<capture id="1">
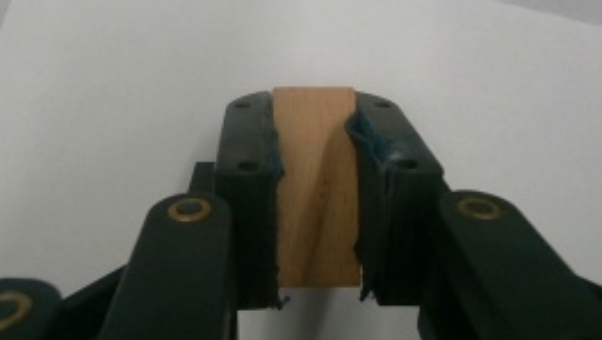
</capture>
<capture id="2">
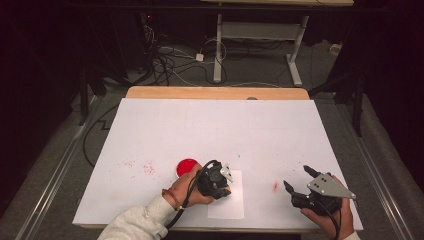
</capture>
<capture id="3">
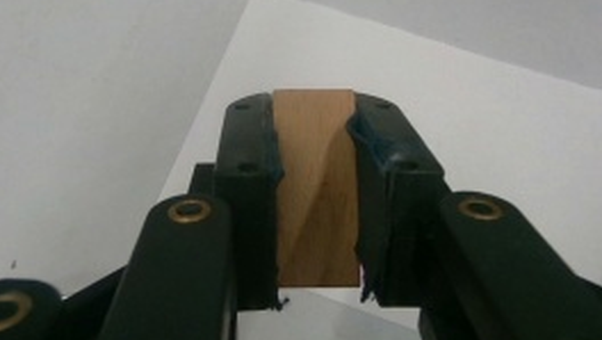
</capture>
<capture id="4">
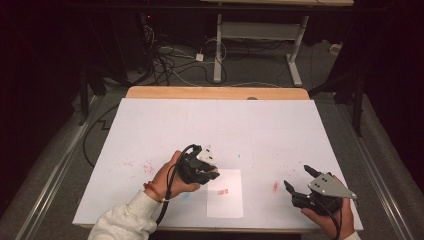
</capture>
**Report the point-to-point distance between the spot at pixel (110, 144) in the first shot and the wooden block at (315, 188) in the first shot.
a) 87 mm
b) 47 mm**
b)

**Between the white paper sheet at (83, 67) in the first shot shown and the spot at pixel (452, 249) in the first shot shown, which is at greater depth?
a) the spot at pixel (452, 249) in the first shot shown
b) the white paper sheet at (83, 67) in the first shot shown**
b)

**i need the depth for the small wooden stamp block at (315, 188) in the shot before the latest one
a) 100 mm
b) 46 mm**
a)

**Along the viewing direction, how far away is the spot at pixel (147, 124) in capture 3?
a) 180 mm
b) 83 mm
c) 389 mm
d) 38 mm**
a)

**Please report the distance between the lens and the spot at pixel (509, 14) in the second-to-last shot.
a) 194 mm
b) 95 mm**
a)

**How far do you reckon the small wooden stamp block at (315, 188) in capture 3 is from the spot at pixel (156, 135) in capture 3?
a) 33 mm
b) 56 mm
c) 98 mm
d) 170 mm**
c)

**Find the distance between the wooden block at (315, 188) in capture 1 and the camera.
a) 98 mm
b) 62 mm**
a)

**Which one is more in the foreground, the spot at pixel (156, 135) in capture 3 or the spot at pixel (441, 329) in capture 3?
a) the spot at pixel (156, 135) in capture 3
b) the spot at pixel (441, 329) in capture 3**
b)

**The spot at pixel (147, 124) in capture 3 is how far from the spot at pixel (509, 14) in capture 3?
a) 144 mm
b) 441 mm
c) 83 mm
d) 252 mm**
a)

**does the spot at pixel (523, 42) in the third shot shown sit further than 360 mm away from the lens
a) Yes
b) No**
b)

